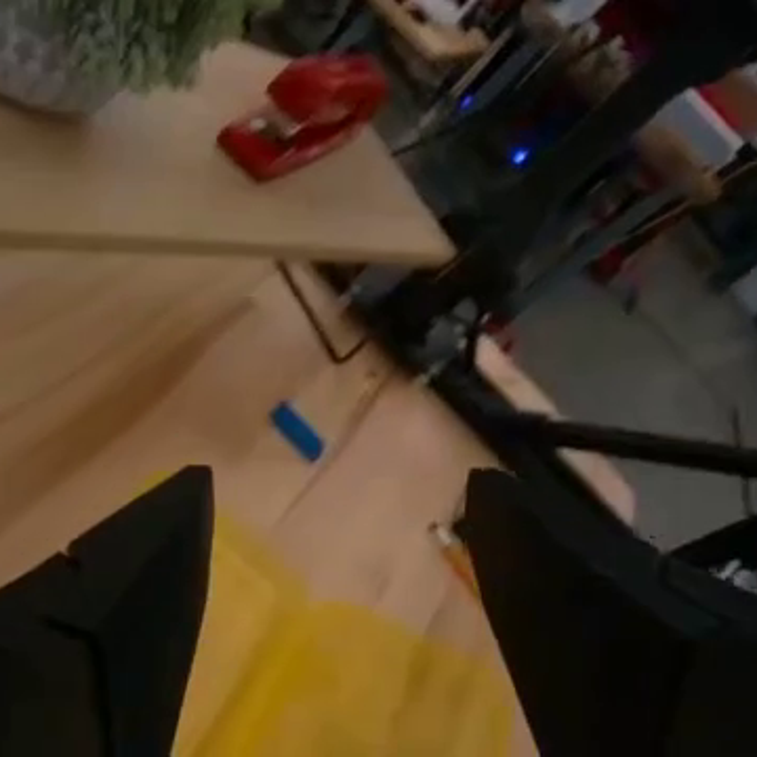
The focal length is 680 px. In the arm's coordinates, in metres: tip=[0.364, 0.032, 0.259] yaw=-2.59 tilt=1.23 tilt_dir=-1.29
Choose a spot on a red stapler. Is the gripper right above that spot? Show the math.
Red stapler: pixel (329, 91)
Going straight down, the gripper lands: left of the image
Error right in the image ≈ 0.052 m
Error up in the image ≈ 0.342 m
Image right, in the arm's axes = (cos(yaw), sin(yaw)) = (cos(-2.59), sin(-2.59)) = (-0.852, -0.524)
Image up, in the arm's axes = (-sin(yaw), cos(yaw)) = (0.524, -0.852)
Move = error right × image right + error up × image up = 0.052 × (-0.852, -0.524) + 0.342 × (0.524, -0.852) = (0.135, -0.319) m
New position = tip + move = (0.364, 0.032) + (0.135, -0.319) = (0.499, -0.287) m
Length of the move = √(0.135² + (-0.319)²) = 0.346 m
Lined up (within 0.02 m)? 0.346 ≥ 0.02, so no
